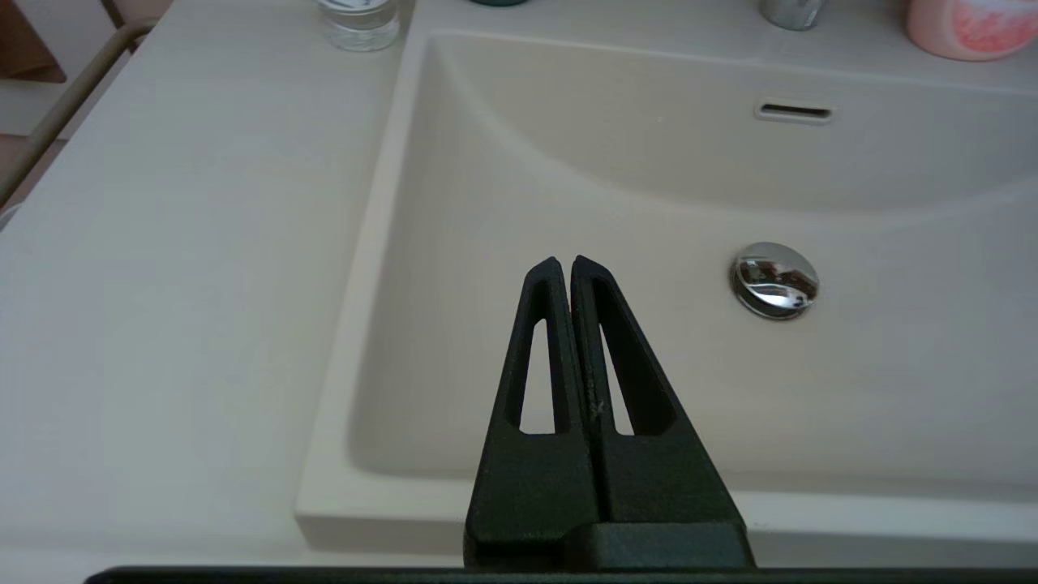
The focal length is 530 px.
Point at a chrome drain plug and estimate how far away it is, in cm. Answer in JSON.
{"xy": [774, 279], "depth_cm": 42.4}
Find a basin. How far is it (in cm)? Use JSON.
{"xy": [568, 187], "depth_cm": 45.2}
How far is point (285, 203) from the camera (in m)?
0.357
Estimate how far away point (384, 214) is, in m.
0.284
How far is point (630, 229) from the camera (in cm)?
45.1
